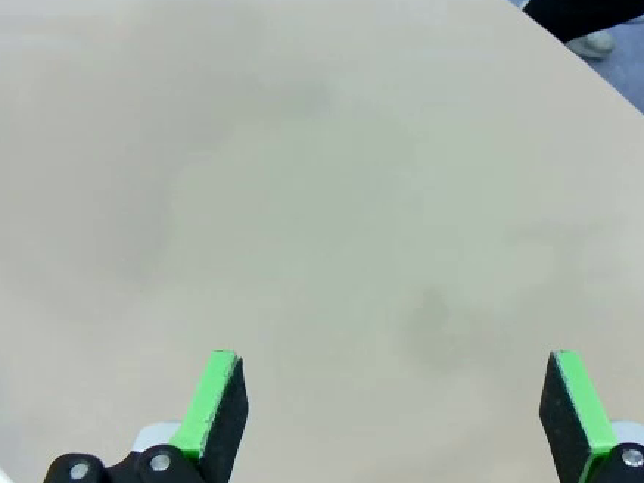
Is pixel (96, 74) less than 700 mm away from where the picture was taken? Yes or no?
Yes.

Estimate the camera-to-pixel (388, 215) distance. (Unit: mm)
394 mm or so.

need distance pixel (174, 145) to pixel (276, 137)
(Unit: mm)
Around 79 mm.

